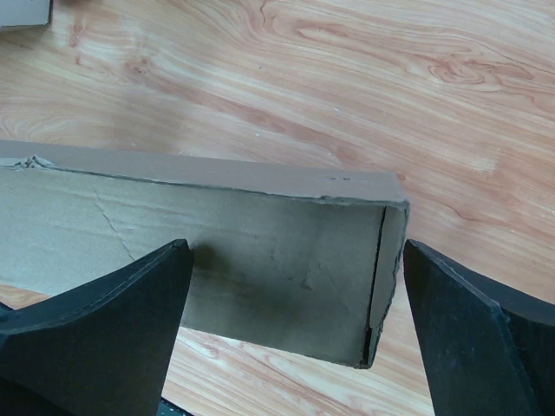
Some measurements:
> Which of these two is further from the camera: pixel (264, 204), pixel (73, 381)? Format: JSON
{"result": "pixel (264, 204)"}
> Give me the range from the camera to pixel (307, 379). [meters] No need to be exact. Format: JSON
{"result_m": 0.31}
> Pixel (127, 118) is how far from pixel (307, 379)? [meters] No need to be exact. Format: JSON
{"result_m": 0.30}
